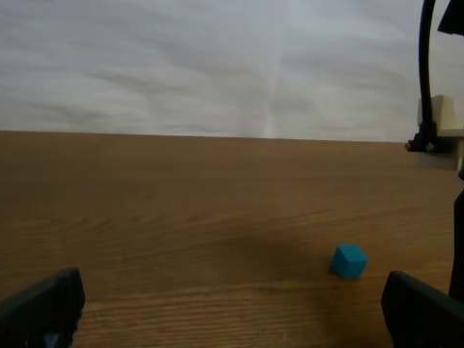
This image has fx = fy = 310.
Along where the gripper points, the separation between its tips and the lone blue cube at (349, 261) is 20.0 centimeters.
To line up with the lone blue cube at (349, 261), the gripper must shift right.
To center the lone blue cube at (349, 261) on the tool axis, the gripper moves 11.9 centimeters right and 16.3 centimeters down.
